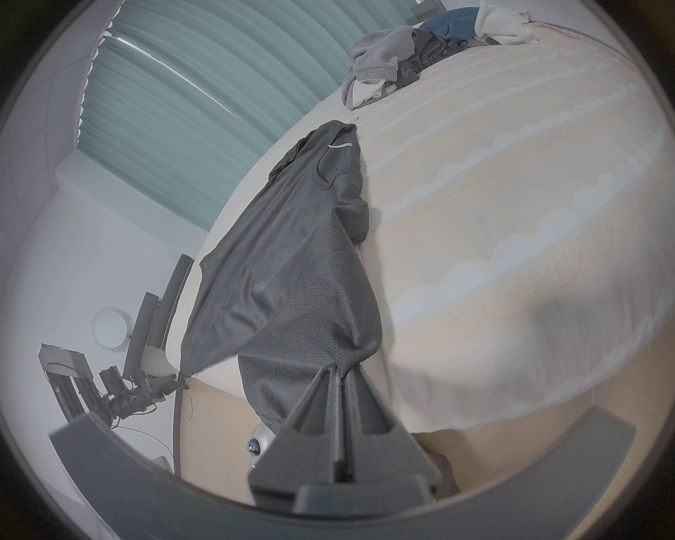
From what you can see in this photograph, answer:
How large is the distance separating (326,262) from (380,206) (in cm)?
7.0

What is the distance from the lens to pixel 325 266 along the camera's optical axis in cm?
11.8

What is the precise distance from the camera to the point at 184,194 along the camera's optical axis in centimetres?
182.5

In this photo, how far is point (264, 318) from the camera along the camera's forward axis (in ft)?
0.54

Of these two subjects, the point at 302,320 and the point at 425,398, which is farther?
the point at 302,320

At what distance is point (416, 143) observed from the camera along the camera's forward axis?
0.15m

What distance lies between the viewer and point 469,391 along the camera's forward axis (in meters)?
0.06

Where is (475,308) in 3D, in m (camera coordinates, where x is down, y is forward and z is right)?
(0.018, 0.073, 0.066)

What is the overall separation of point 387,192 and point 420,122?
115 millimetres

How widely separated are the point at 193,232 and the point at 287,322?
3.05m

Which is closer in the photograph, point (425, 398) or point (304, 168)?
point (425, 398)

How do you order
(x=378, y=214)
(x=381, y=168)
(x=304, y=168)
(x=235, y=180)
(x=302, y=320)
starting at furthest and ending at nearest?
(x=235, y=180) → (x=304, y=168) → (x=381, y=168) → (x=378, y=214) → (x=302, y=320)

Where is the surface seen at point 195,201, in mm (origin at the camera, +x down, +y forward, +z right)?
(-911, 1957, -1881)

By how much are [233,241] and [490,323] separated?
0.41 m

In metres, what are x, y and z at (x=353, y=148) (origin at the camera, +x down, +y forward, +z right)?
(-0.155, 0.207, 0.021)

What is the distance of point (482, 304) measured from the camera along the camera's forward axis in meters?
0.07

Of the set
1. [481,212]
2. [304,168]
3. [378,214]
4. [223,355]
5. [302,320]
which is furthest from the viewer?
[304,168]

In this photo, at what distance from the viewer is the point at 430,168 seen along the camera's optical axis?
12.7cm

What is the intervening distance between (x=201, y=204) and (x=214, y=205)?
0.19 m

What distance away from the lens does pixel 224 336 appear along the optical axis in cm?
22.1

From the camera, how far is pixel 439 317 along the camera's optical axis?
0.271ft

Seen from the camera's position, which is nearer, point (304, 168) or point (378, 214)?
point (378, 214)

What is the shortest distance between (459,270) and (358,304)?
58 mm
